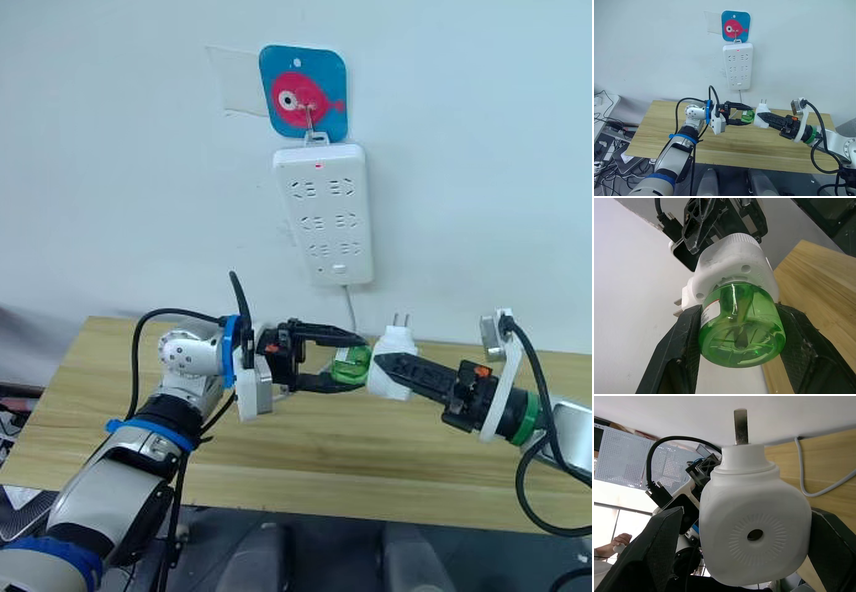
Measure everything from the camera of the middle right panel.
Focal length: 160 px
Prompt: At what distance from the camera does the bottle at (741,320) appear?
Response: around 6.9 centimeters

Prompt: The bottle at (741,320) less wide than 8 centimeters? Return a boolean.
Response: true

